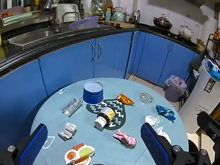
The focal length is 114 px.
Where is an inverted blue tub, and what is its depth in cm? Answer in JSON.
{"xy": [93, 92], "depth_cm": 38.6}
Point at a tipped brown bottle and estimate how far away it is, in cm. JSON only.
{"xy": [105, 116], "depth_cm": 32.2}
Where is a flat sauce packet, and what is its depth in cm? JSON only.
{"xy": [80, 155], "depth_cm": 23.4}
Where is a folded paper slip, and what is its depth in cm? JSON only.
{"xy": [67, 130], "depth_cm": 30.2}
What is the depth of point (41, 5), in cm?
59.6
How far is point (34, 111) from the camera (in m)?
0.46
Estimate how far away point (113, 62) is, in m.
0.97
